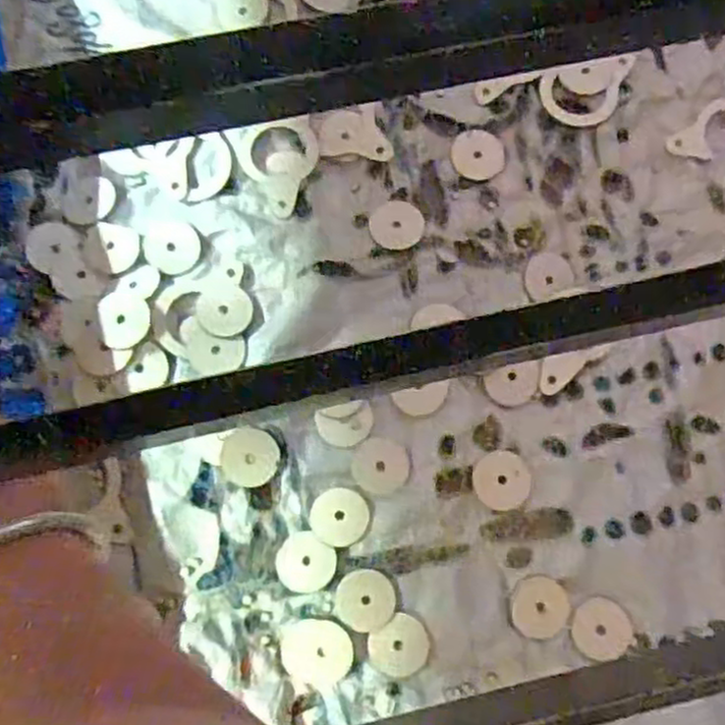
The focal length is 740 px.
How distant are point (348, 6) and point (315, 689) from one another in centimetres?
41.1

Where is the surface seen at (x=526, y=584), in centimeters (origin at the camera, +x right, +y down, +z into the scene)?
(8.9, 12.0, 39.9)

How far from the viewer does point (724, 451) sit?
0.409 metres

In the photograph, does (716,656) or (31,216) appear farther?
(31,216)

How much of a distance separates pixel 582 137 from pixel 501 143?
0.049 metres

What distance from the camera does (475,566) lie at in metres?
0.399

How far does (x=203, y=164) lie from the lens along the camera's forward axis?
44.6cm

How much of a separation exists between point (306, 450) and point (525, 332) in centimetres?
14.2

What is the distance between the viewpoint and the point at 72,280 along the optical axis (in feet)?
1.406

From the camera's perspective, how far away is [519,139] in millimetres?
450

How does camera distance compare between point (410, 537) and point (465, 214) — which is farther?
point (465, 214)

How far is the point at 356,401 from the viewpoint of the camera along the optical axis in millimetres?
416

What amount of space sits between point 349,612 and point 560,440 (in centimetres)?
14.8

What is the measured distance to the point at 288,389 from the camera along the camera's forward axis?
41.5 cm

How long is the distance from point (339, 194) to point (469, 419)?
15.7 centimetres

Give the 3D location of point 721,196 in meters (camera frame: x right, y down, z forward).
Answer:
(0.216, -0.100, 0.443)

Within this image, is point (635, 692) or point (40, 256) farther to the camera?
point (40, 256)

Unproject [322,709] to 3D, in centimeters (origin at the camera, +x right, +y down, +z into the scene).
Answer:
(-2.1, 18.3, 38.8)

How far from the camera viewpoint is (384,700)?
388mm

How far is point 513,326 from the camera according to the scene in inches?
16.77

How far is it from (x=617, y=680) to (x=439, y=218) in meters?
0.272
